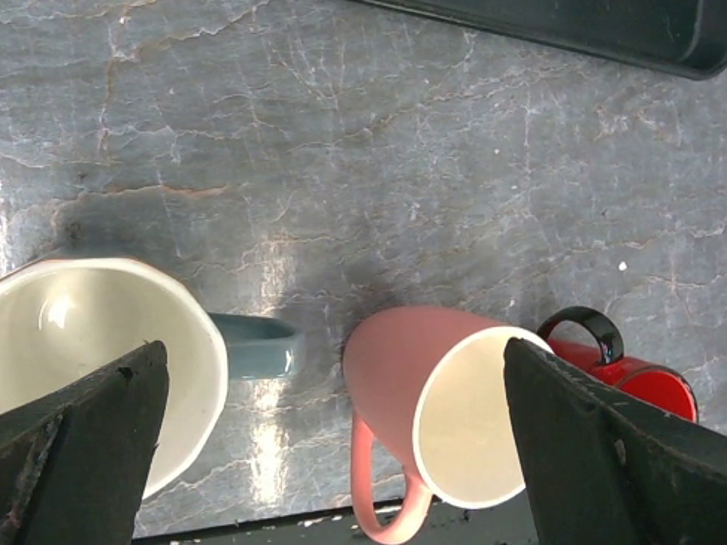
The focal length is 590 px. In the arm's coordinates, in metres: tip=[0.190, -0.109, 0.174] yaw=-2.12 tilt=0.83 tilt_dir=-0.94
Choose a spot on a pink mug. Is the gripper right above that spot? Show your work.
Pink mug: at (438, 421)
Spot straight below the gripper: (210, 285)
Offset right in the image ≈ 0.098 m
Offset up in the image ≈ -0.067 m
Image right, in the arm's axes = (cos(yaw), sin(yaw)) = (cos(-2.12), sin(-2.12)) = (-0.522, -0.853)
Image up, in the arm's axes = (-sin(yaw), cos(yaw)) = (0.853, -0.522)
Move = offset right × image right + offset up × image up = 0.098 × (-0.522, -0.853) + (-0.067) × (0.853, -0.522) = (-0.108, -0.049) m
Goal = tip + move = (0.190, -0.109) + (-0.108, -0.049) = (0.082, -0.158) m
Length of the move = √((-0.108)² + (-0.049)²) = 0.119 m
Lined up (within 0.02 m)? 0.119 ≥ 0.02, so no
